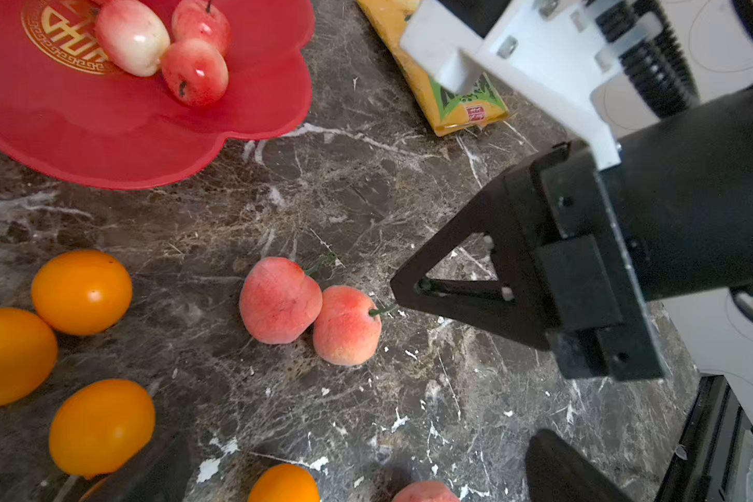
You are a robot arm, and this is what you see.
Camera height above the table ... 196 millimeters.
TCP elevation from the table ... 103 millimeters.
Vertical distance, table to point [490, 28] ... 154 millimeters.
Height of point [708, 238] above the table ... 170 millimeters.
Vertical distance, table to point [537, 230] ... 137 millimeters.
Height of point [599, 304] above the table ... 147 millimeters.
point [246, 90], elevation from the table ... 21 millimeters.
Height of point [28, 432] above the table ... 0 millimeters.
